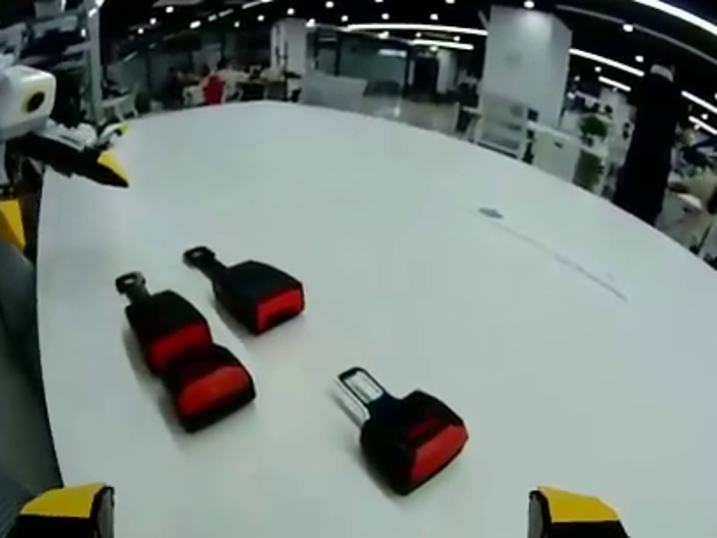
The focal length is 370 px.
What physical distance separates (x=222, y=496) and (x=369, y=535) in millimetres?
83

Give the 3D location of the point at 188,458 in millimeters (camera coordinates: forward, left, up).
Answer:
(181, 97, -110)

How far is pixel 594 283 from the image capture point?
1.488 feet

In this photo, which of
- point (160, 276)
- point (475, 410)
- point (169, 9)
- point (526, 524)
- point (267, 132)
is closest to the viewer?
point (526, 524)

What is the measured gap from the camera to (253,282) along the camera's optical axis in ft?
0.960

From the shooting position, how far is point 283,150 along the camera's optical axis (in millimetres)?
821

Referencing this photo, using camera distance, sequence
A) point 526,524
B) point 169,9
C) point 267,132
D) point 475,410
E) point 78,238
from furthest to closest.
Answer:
point 169,9 → point 267,132 → point 78,238 → point 475,410 → point 526,524

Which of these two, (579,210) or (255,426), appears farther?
(579,210)

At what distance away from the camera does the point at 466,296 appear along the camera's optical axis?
1.213ft

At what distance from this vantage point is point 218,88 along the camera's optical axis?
14.810 feet

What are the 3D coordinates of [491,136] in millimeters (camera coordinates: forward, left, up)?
(3049, -1200, 1192)

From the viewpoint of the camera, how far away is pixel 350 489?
183mm

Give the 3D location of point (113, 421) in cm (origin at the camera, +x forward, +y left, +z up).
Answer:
(19.0, 15.8, -9.7)

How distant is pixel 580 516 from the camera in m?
0.067

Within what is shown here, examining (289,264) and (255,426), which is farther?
(289,264)

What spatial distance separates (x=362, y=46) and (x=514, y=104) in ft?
10.709

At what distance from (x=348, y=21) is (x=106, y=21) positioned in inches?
146.92

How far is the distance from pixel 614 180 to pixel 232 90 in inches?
183.59

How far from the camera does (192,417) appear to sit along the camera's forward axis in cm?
18.6

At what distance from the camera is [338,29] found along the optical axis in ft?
17.018

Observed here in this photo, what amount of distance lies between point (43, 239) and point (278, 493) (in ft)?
1.574

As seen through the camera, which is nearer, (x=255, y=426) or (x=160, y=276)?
(x=255, y=426)

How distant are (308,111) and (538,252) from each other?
1.243 meters
